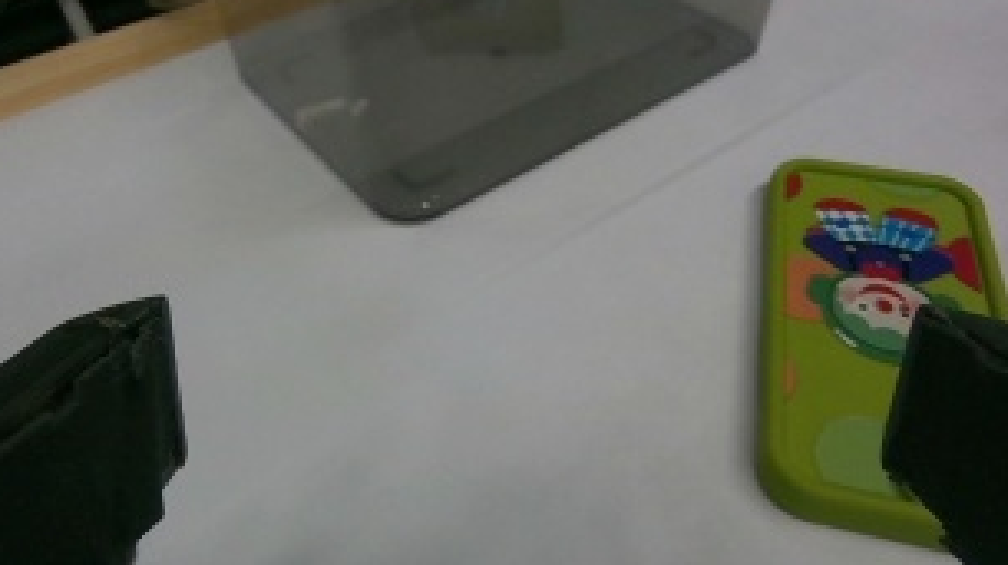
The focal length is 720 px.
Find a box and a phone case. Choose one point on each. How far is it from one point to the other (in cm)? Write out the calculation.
Box: pixel (457, 31), depth: about 23.7 cm
Phone case: pixel (880, 249), depth: about 25.2 cm
Gap across the image: about 16.5 cm
Depth gap = 25.2 - 23.7 = 1.5 cm
Total distance = sqrt(gap across the image^2 + depth gap^2) = sqrt(16.5^2 + 1.5^2) = 16.6 cm
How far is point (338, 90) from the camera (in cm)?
25.9
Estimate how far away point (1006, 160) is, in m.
0.297
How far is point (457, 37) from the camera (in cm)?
23.8
